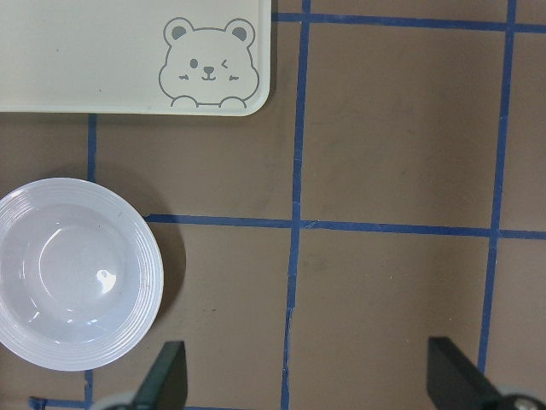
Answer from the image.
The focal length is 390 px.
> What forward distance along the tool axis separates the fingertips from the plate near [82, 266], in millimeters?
That'd be 314 millimeters.
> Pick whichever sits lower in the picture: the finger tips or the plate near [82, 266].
In the picture, the finger tips appear lower than the plate near [82, 266].
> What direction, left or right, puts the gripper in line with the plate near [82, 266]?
I'm going with left.
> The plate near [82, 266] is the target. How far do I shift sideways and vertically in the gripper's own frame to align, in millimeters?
Go 245 millimeters left and 46 millimeters down.
